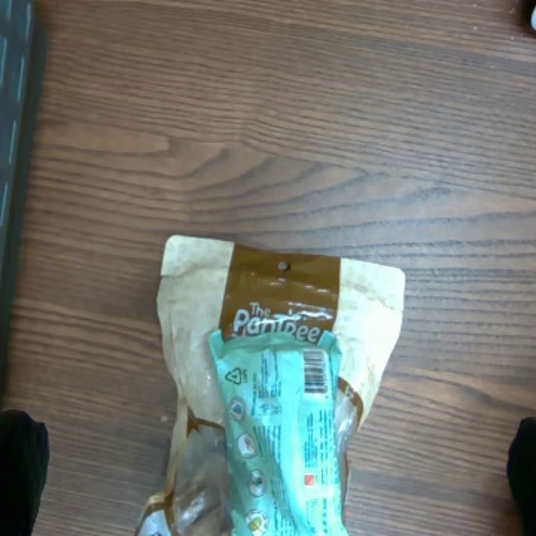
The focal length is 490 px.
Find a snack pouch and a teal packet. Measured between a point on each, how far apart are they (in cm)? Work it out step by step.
Snack pouch: pixel (319, 302), depth ~ 29.4 cm
Teal packet: pixel (276, 369), depth ~ 26.6 cm
Gap across the image ~ 4.4 cm
Depth gap = 29.4 - 26.6 = 2.8 cm
Total distance = sqrt(gap across the image**2 + depth gap**2) = sqrt(4.4**2 + 2.8**2) = 5.2 cm
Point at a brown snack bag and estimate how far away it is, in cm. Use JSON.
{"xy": [243, 291], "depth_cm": 29.2}
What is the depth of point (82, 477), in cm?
31.6
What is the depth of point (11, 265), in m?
0.305
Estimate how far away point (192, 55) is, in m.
0.319
